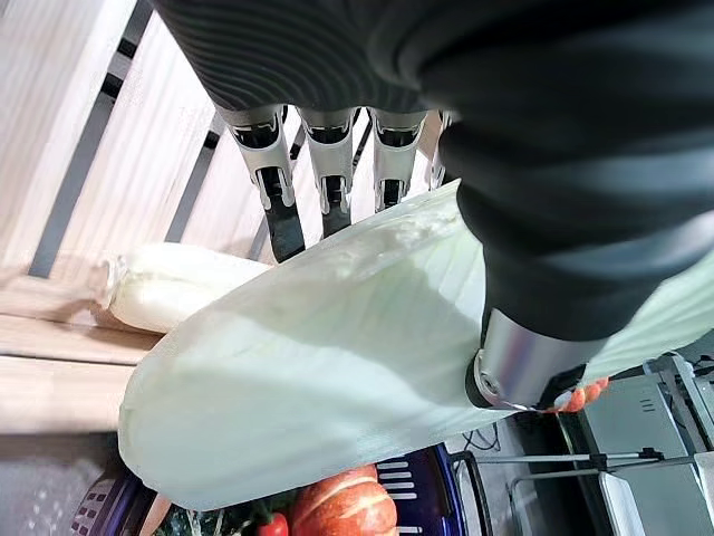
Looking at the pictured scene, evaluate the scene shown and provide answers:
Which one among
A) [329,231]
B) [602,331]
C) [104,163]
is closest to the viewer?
[602,331]

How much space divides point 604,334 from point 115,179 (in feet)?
1.242

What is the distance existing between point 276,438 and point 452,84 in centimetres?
11.5

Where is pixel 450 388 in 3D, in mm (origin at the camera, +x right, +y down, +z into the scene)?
(27, 31, 111)

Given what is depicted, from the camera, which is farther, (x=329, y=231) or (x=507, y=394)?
(x=329, y=231)

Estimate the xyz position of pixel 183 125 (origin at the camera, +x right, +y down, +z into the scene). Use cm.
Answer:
(-17.1, -15.5, 33.2)

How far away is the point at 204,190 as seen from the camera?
362mm

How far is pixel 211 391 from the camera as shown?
12.2cm

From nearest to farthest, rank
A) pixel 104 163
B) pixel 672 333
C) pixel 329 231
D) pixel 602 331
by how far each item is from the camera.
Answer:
pixel 602 331 → pixel 672 333 → pixel 329 231 → pixel 104 163

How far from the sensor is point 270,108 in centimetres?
11.4

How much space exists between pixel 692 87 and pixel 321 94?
6.6 centimetres

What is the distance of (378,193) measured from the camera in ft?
0.584

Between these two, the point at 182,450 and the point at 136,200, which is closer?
the point at 182,450

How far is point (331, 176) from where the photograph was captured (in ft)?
0.527

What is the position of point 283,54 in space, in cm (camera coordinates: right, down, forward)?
(-1.6, -4.8, 7.2)

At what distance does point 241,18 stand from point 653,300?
0.134m

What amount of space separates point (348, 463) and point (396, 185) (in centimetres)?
12.4

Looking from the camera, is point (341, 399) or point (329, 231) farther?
point (329, 231)

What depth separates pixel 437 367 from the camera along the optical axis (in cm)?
10.9

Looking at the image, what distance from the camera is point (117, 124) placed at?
0.302 metres

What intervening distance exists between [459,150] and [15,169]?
36.4cm

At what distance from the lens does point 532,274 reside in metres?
0.062

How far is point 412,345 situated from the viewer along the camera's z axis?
0.109m
